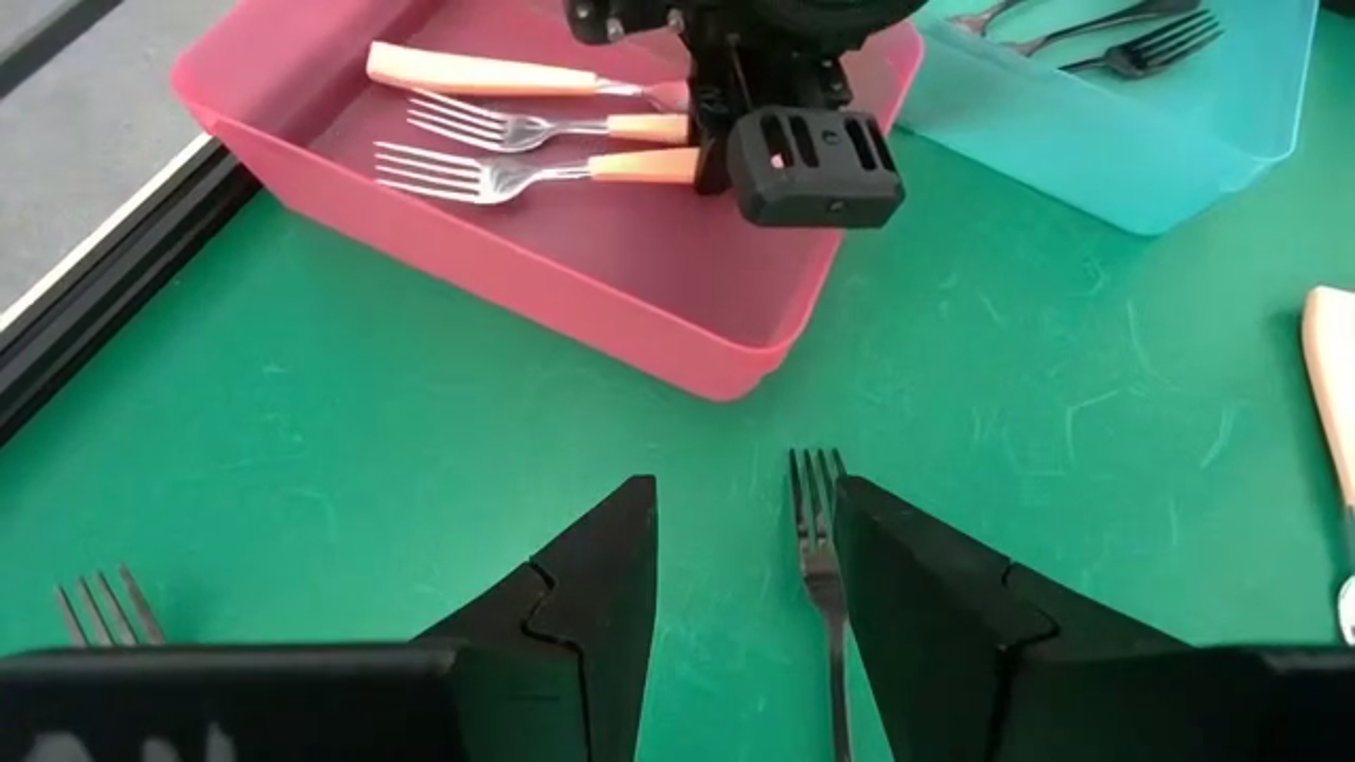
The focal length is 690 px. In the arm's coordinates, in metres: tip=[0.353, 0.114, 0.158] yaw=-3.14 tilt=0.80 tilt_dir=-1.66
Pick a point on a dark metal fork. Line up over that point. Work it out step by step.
Dark metal fork: at (818, 528)
Going straight down, the gripper lands at: (674, 625)
Error right in the picture ≈ 0.056 m
Error up in the picture ≈ 0.037 m
Picture right, in the arm's axes = (cos(yaw), sin(yaw)) = (cos(-3.14), sin(-3.14)) = (-1.000, -0.002)
Picture up, in the arm's axes = (-sin(yaw), cos(yaw)) = (0.002, -1.000)
Move = error right × picture right + error up × picture up = 0.056 × (-1.000, -0.002) + 0.037 × (0.002, -1.000) = (-0.056, -0.037) m
New position = tip + move = (0.353, 0.114) + (-0.056, -0.037) = (0.297, 0.077) m
Length of the move = √((-0.056)² + (-0.037)²) = 0.067 m
Already lined up (within 0.02 m)? 0.067 ≥ 0.02, so no
